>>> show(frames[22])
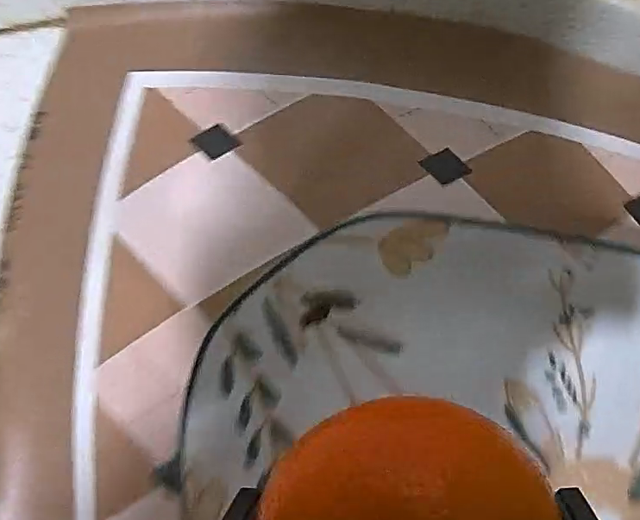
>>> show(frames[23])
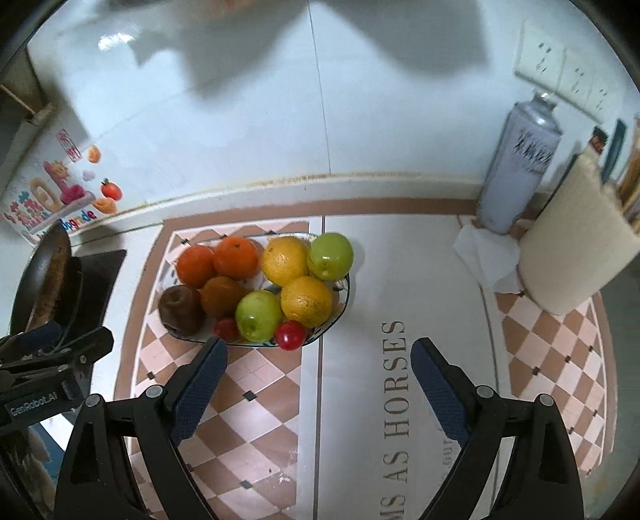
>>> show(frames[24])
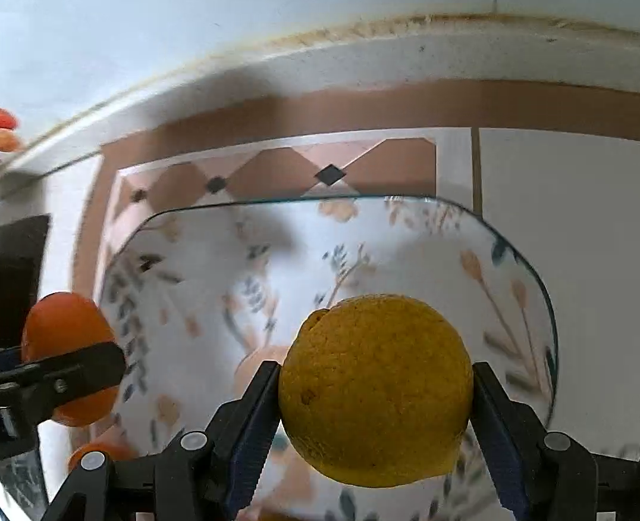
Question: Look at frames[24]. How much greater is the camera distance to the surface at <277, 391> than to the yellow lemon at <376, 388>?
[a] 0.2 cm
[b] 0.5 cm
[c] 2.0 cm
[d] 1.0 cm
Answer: [c] 2.0 cm

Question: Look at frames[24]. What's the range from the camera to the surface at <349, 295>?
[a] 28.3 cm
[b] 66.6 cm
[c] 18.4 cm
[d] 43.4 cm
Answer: [c] 18.4 cm

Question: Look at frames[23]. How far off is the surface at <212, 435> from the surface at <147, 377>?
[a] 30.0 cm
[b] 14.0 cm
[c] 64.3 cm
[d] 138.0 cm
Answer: [b] 14.0 cm

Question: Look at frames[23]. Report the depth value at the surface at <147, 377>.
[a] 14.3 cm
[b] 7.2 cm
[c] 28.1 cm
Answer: [c] 28.1 cm

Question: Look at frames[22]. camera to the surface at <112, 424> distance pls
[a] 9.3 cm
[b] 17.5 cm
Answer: [b] 17.5 cm

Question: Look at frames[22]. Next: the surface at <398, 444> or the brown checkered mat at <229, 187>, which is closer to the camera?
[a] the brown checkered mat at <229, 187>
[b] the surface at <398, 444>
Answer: [b] the surface at <398, 444>

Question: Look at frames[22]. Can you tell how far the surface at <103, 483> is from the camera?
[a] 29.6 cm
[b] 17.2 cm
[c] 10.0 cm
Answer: [b] 17.2 cm

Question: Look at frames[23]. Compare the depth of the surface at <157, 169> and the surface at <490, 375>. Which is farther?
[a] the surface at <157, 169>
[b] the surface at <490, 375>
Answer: [a] the surface at <157, 169>

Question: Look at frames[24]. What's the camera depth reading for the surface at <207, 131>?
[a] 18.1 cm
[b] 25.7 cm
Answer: [b] 25.7 cm

